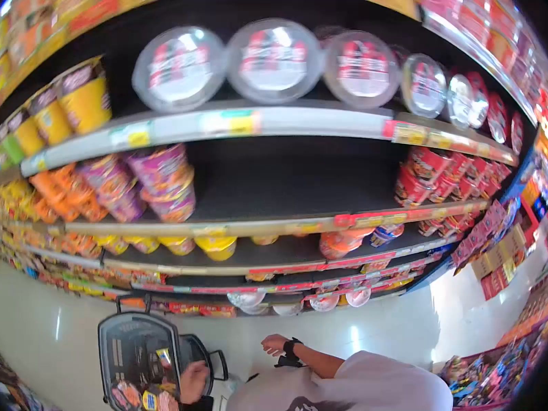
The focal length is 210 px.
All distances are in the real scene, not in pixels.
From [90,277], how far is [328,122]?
52.35 inches

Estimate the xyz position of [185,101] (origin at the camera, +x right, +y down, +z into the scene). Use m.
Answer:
(-0.134, -0.161, 0.274)

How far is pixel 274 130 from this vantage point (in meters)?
0.297

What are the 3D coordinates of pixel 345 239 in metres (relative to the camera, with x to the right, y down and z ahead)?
(0.222, 0.105, 0.622)

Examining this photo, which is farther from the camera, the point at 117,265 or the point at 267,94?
the point at 117,265

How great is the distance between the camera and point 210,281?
0.885 m

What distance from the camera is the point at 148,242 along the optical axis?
25.11 inches

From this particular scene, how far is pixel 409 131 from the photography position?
322 mm

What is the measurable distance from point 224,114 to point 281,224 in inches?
11.51

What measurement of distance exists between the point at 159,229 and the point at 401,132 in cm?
58.3

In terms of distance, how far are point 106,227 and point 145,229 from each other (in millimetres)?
143

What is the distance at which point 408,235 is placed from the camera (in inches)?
32.60

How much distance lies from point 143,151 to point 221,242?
412 millimetres

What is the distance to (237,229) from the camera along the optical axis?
0.488 metres

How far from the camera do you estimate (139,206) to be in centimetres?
46.5

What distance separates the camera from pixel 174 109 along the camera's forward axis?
11.00 inches

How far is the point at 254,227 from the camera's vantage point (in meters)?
0.487

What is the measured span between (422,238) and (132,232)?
1.130 meters

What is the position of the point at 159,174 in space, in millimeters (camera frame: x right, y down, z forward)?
(-213, -57, 348)
